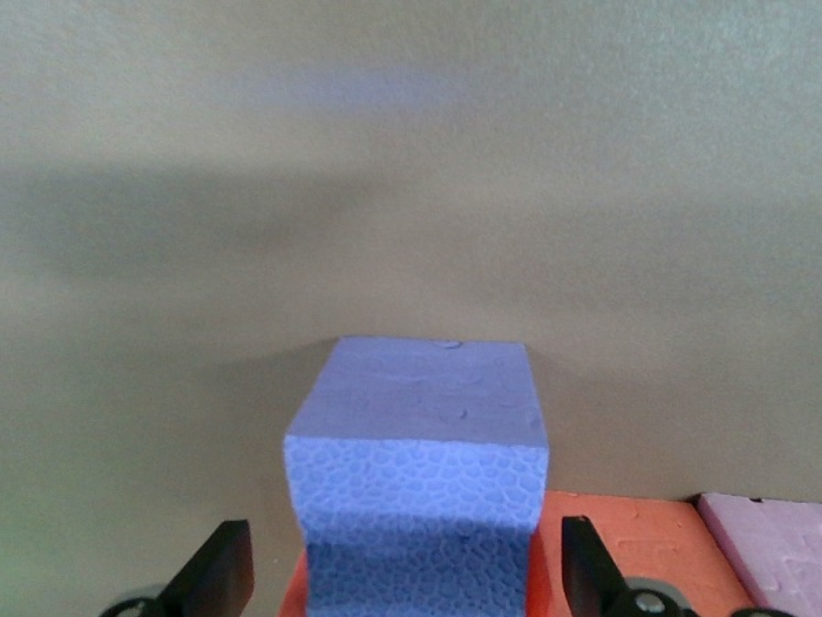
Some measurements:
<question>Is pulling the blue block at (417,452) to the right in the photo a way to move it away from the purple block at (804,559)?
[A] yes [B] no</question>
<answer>B</answer>
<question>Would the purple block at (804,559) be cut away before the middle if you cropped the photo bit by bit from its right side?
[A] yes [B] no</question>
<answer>A</answer>
